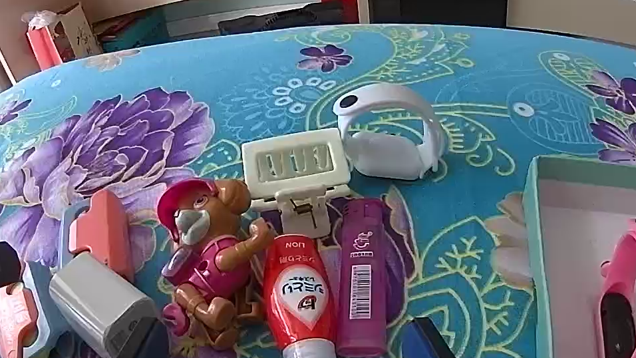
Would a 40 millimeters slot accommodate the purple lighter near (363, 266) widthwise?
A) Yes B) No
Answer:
A
